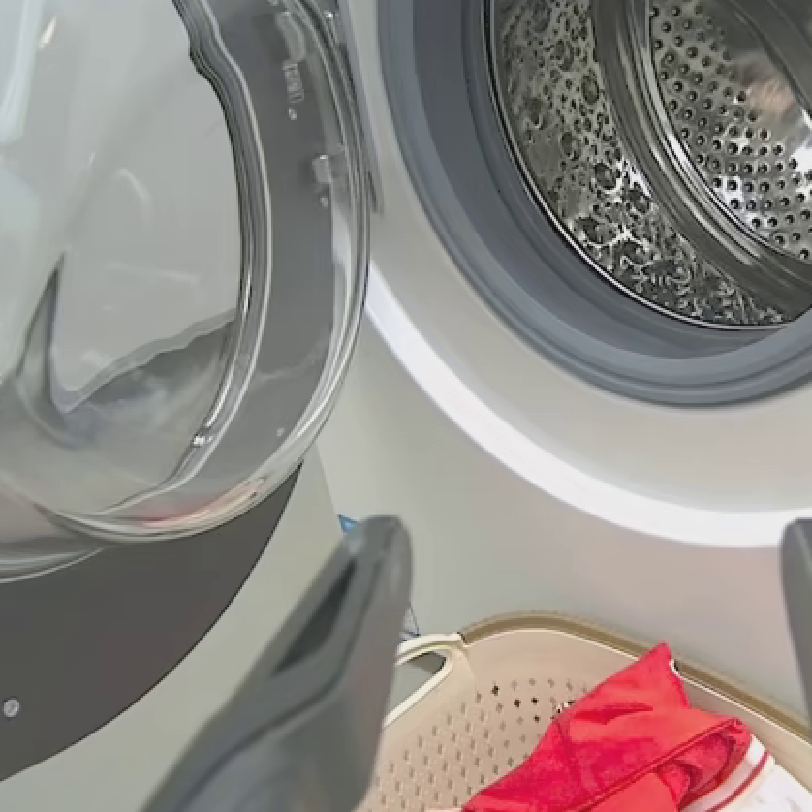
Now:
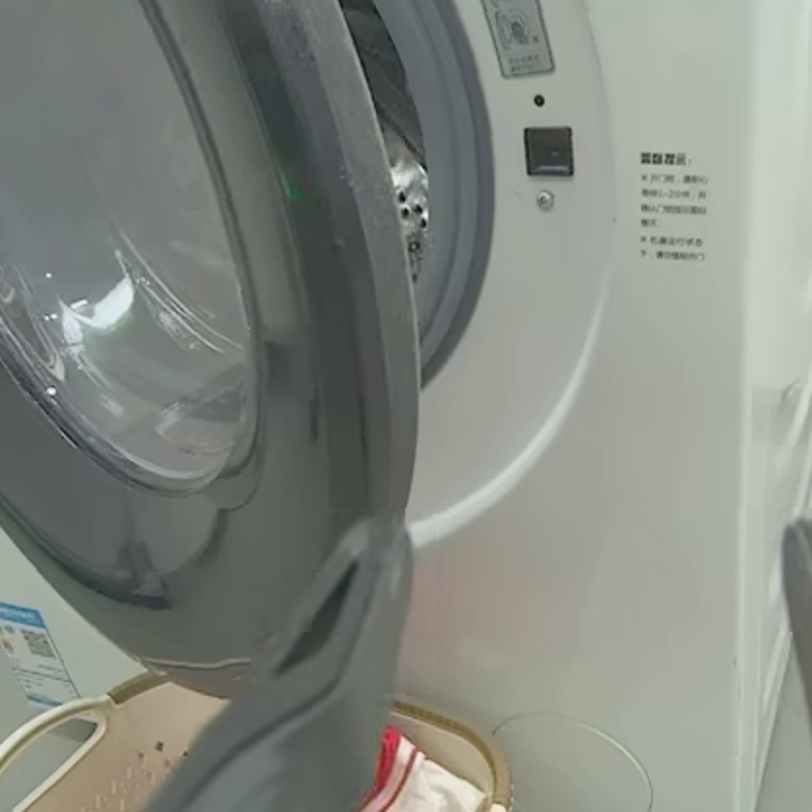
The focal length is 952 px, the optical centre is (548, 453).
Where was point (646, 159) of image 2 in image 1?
out of view
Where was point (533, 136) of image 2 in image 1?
out of view
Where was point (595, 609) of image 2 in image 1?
out of view
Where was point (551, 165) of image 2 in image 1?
out of view
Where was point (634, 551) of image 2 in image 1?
out of view
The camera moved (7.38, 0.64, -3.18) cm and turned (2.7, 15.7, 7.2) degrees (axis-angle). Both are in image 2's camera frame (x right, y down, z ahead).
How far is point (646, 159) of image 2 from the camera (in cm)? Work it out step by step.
Match in image 1: out of view, so can't triangulate
Estimated depth ≈ 38.8 cm
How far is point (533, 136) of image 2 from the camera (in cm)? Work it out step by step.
Match in image 1: out of view, so can't triangulate
Estimated depth ≈ 41.5 cm
